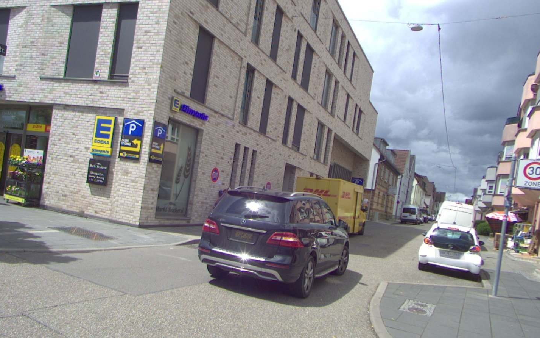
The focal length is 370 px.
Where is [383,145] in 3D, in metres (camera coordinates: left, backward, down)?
(-14.13, -48.81, -2.75)

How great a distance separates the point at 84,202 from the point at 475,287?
11.9m

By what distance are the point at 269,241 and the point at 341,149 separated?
3106 centimetres

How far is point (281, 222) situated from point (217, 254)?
1.15 metres

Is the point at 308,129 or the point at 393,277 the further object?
the point at 308,129

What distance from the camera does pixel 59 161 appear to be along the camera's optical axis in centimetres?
1248

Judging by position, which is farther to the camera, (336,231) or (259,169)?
(259,169)

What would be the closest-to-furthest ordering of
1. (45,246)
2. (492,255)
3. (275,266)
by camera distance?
(275,266) → (45,246) → (492,255)

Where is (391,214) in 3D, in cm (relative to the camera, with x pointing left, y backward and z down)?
(-1761, -5621, 649)

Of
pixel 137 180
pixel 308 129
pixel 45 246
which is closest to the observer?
pixel 45 246

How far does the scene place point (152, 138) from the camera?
11.5 meters

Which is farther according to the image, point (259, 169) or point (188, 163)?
point (259, 169)

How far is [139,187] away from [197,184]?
278 cm

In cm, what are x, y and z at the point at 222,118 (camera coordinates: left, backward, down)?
(190, -1493, -193)

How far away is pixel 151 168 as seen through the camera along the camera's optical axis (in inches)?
455

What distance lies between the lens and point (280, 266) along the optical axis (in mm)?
5544

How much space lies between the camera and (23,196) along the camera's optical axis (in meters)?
12.4

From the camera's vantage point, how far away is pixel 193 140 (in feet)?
45.2

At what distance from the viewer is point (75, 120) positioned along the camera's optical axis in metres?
12.5

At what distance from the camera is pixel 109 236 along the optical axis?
30.8 feet

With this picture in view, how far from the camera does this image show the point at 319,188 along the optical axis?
17075mm

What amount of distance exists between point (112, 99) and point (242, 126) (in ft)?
19.4

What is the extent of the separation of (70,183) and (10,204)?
260 centimetres
